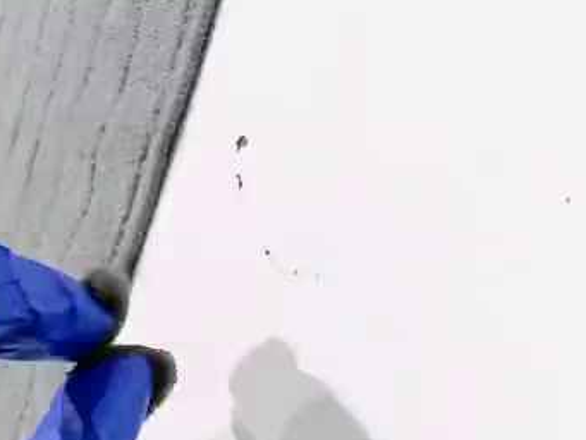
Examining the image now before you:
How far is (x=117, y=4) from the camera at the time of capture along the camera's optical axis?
0.24m

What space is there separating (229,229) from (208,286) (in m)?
0.01

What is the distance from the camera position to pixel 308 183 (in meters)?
0.15

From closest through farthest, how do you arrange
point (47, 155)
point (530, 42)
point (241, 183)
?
point (530, 42) → point (241, 183) → point (47, 155)

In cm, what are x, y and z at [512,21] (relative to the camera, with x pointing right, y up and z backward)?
(3.2, 2.9, -12.4)

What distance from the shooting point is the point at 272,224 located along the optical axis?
0.528 feet

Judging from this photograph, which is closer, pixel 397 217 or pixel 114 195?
pixel 397 217

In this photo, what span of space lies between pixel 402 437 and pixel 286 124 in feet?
0.23

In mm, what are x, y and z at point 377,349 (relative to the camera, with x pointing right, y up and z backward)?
(14, -22, -132)

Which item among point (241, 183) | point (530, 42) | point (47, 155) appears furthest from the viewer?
point (47, 155)

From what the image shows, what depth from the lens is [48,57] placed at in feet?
0.91

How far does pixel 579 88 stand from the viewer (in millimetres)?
113

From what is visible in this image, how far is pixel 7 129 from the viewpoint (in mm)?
303

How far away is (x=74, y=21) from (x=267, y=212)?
138 millimetres

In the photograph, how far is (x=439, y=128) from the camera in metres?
0.13

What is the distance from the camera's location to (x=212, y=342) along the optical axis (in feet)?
0.56

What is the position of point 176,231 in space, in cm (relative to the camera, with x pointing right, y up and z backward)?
(-2.9, -0.3, -19.1)

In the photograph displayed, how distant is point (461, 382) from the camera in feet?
0.39

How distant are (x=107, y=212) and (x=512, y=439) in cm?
13.9

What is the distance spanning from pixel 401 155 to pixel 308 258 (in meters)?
0.03

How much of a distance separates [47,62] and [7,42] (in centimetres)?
5.7

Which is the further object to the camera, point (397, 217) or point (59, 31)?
point (59, 31)

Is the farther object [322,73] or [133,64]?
[133,64]
